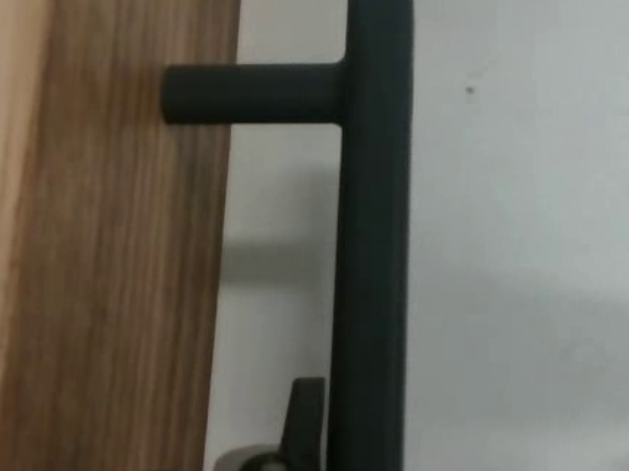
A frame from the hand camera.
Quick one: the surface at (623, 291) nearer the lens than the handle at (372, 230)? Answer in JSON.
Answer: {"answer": false}
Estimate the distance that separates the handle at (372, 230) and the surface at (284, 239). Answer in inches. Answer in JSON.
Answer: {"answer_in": 4.5}
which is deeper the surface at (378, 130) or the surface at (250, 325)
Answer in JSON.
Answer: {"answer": "surface at (250, 325)"}
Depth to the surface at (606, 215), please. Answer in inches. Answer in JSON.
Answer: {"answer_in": 9.8}
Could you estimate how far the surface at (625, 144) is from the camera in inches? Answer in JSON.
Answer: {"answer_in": 10.0}
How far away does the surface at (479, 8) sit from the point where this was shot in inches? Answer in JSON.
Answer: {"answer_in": 10.8}
